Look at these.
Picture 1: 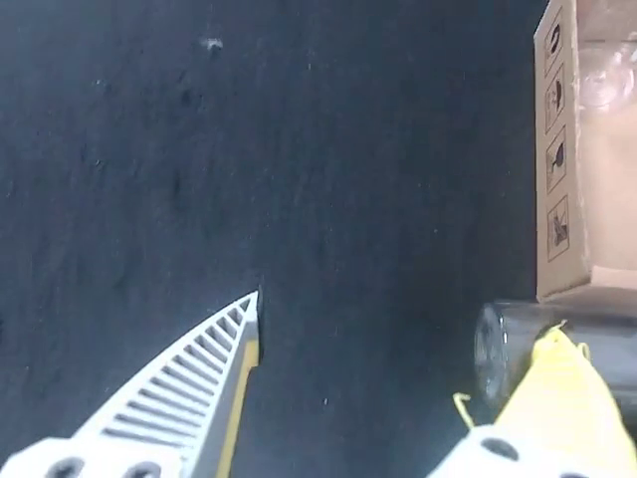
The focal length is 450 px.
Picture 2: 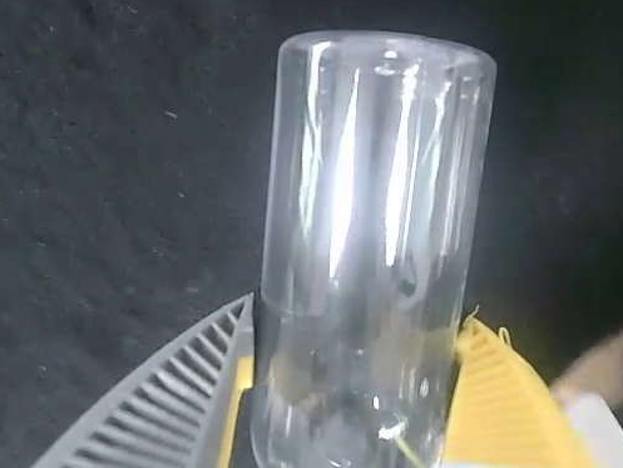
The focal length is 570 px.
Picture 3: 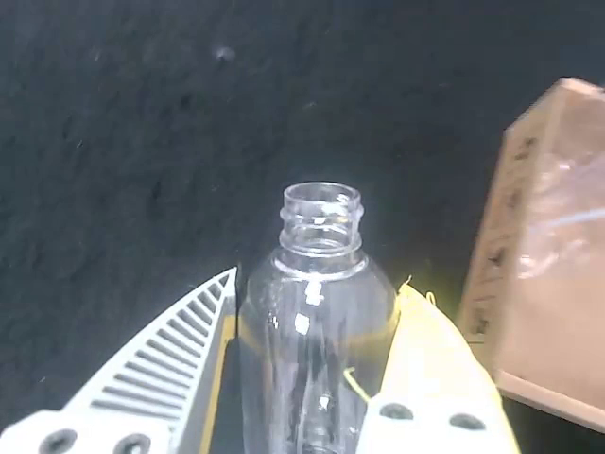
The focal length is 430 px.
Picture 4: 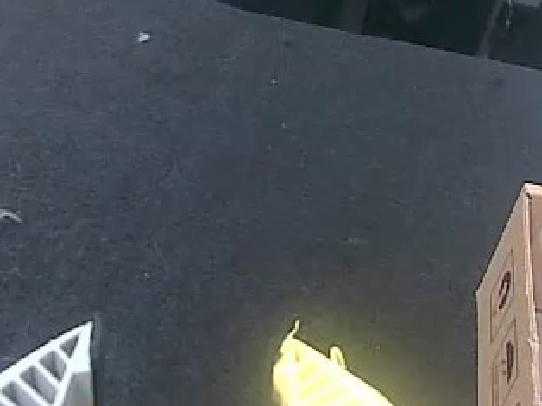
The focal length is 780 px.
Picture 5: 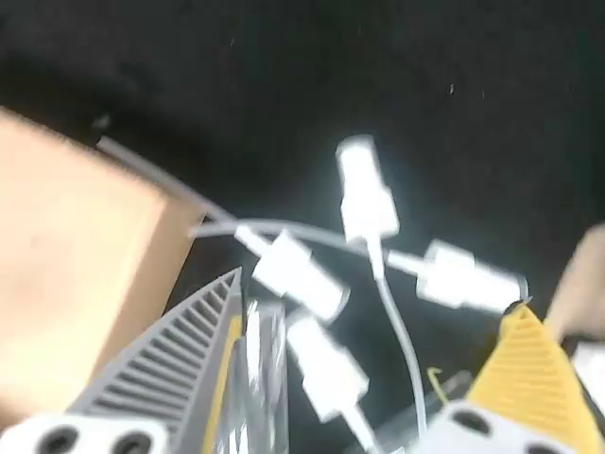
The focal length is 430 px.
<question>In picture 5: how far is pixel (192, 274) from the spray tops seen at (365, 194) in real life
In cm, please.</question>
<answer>9.6</answer>
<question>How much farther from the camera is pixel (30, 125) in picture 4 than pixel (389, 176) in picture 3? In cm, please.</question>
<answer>9.6</answer>
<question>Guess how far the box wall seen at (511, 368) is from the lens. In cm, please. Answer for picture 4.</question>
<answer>24.2</answer>
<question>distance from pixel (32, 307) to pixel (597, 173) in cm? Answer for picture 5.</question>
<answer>28.8</answer>
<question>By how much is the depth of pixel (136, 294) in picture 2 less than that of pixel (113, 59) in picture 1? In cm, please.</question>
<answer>8.6</answer>
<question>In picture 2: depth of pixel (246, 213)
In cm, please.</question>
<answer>18.0</answer>
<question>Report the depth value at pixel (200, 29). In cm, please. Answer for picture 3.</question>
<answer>27.6</answer>
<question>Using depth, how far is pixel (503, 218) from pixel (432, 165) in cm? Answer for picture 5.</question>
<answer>4.1</answer>
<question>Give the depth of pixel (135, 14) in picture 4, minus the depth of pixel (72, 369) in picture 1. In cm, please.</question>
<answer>21.7</answer>
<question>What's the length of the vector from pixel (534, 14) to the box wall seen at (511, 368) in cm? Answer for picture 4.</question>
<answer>180.7</answer>
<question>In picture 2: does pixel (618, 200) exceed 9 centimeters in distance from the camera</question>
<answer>Yep</answer>
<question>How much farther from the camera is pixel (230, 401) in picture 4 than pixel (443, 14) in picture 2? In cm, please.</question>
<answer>10.2</answer>
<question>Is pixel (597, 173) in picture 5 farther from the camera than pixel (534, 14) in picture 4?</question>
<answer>Nope</answer>
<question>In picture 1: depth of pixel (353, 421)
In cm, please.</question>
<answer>20.2</answer>
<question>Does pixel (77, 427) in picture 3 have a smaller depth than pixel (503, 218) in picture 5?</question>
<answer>Yep</answer>
